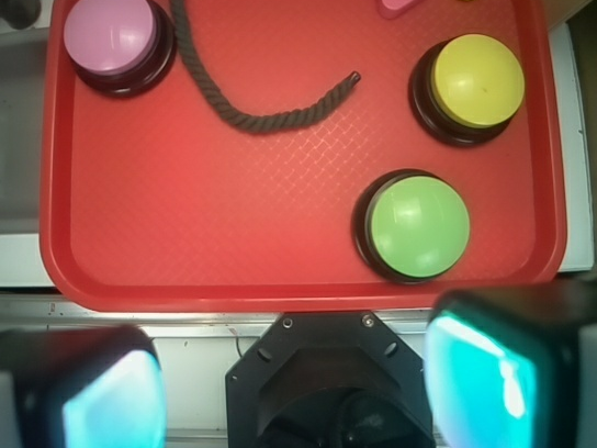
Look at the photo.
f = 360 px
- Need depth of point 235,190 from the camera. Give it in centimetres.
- ~28.5 cm
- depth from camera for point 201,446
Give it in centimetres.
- ~27.6 cm
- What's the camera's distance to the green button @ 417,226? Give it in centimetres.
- ~25.0 cm
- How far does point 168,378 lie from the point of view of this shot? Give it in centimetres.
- ~27.9 cm
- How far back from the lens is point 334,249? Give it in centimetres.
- ~28.5 cm
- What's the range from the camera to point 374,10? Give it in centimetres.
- ~28.9 cm
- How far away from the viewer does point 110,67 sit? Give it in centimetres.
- ~25.7 cm
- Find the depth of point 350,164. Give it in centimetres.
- ~28.6 cm
